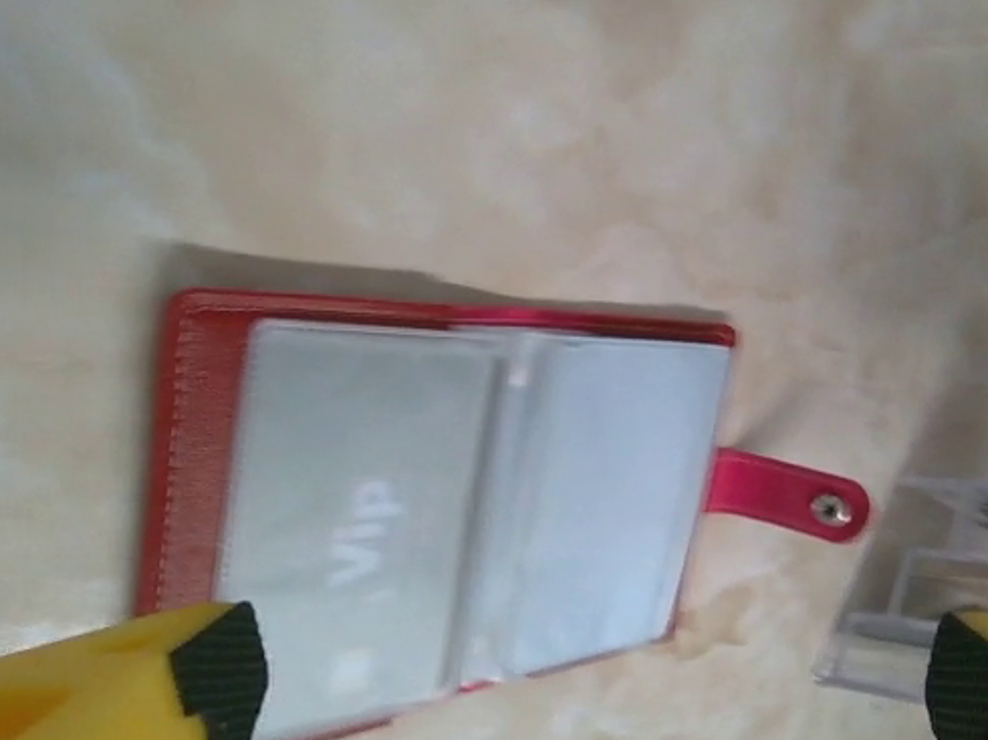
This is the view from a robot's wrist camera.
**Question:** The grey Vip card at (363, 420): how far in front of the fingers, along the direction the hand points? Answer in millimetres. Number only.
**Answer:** 72

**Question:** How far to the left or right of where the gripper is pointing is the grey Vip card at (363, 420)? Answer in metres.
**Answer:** left 0.048

